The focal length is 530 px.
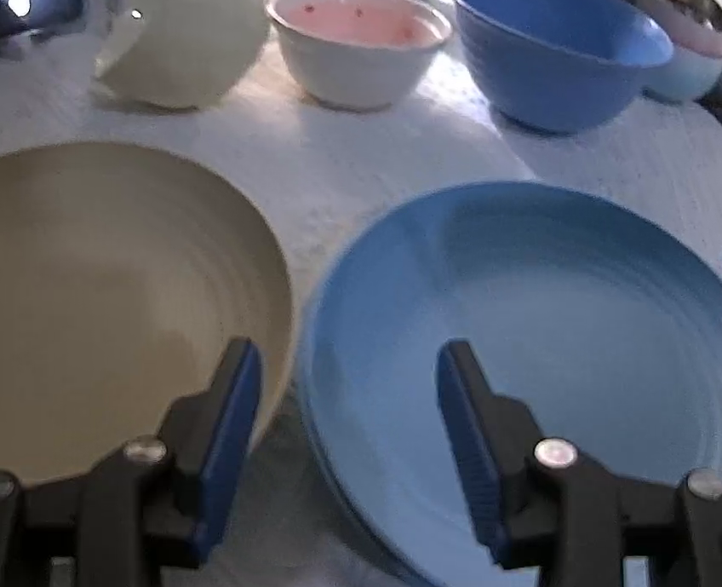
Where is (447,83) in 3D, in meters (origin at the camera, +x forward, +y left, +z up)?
(0.368, -0.066, 0.156)

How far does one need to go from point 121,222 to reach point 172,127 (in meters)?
0.10

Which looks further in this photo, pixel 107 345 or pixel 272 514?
pixel 107 345

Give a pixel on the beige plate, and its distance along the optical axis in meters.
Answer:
[50, 314], 0.186 meters

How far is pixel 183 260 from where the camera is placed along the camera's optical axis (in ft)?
0.68

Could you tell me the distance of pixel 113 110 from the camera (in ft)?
0.94

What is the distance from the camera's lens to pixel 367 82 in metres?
0.29

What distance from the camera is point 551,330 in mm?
202

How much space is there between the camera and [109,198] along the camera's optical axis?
0.21 meters

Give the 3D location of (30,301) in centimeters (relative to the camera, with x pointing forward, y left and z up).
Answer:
(18.6, 13.6, -0.7)

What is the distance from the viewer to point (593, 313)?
0.20 meters

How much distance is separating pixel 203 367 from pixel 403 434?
7.4 cm

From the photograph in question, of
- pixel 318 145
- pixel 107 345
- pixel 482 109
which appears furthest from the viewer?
pixel 482 109

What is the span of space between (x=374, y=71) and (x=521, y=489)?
0.848 ft

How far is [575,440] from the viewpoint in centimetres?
17.8

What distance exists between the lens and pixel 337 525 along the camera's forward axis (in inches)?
6.20

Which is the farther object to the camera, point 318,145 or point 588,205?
point 318,145

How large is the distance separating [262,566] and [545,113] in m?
0.29
